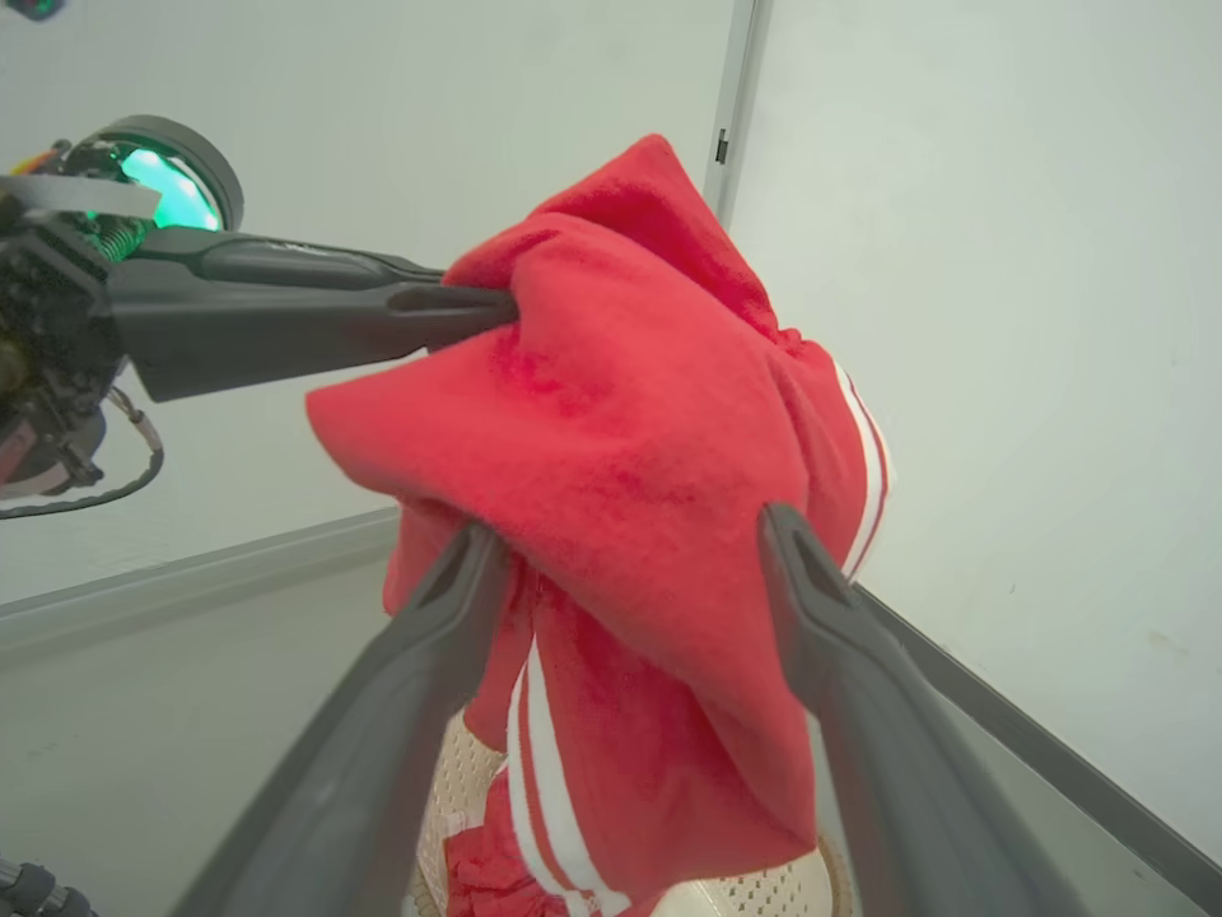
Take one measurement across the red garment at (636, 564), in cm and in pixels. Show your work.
True span ≈ 15.1 cm
Opposite edges: (532, 214), (728, 874)
Apparent span = √((728 - 532)² + (874 - 214)²) = 688 px
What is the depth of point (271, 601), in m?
0.658
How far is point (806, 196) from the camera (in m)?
0.713
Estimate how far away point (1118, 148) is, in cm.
46.8
